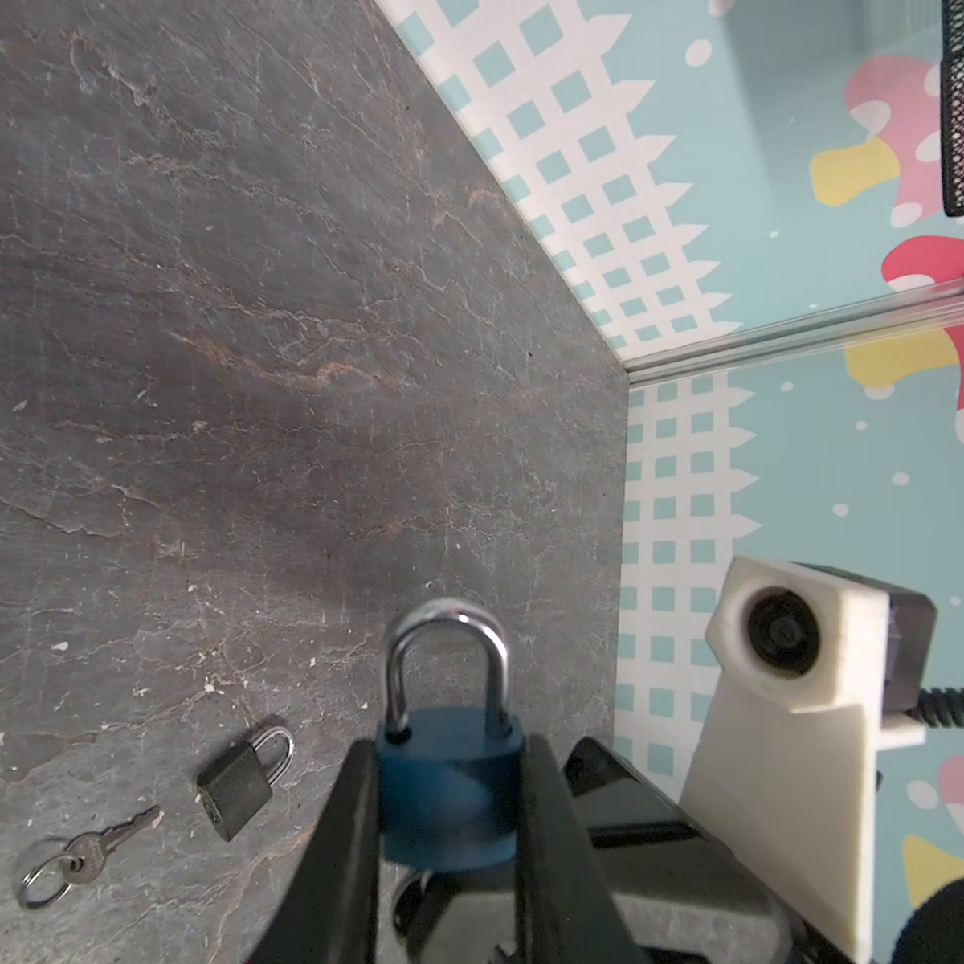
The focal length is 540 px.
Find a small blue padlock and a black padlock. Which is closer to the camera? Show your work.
Small blue padlock: at (448, 751), depth ≈ 8.7 cm
Black padlock: at (234, 781), depth ≈ 26.6 cm
Depths: 8.7 < 26.6
Closer: small blue padlock
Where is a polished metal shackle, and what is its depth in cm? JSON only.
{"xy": [496, 700], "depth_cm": 9.1}
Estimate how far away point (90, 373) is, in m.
0.25
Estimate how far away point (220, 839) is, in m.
0.27
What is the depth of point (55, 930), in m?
0.21
